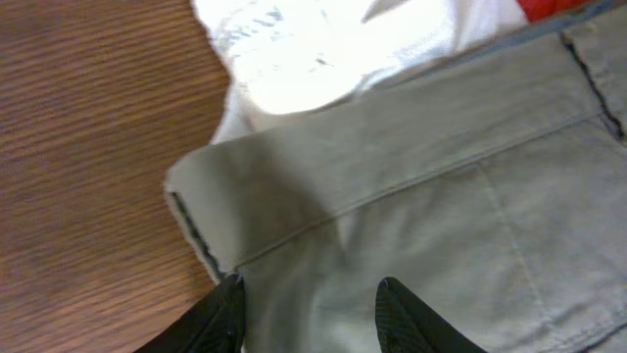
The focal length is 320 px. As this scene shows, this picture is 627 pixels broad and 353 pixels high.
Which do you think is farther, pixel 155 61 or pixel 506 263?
pixel 155 61

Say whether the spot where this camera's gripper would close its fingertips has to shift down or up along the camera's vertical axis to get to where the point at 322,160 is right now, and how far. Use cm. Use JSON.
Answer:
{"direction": "up", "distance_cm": 4.0}

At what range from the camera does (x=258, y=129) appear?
121 mm

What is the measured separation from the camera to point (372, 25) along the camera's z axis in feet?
0.370

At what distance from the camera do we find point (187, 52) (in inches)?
5.39

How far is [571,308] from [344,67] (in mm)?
117

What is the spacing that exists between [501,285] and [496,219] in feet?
0.076

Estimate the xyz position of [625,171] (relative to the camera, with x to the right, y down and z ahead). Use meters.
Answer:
(0.119, -0.002, 0.119)

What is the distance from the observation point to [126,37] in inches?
5.25

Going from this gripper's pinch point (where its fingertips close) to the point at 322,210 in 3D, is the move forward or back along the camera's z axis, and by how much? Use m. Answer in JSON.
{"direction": "forward", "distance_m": 0.020}

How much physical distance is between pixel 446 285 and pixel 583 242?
0.054 meters

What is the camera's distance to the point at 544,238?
113 millimetres

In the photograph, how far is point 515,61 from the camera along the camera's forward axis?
12.4 cm

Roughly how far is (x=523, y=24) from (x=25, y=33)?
20.6cm

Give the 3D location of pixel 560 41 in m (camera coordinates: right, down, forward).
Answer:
(0.102, -0.054, 0.128)

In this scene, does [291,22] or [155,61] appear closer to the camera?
[291,22]

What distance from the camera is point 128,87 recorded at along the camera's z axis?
0.432 feet

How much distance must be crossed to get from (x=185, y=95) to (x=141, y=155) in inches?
1.21

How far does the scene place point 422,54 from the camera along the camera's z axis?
12.1 cm

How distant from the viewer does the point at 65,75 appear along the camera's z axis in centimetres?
12.8

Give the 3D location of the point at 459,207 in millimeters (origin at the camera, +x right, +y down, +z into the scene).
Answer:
(54, 11, 114)

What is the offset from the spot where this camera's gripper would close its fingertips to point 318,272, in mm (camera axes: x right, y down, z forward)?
(3, -1, 15)

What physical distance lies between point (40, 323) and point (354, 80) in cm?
14.9

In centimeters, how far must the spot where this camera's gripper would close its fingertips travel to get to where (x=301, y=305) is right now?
1.6
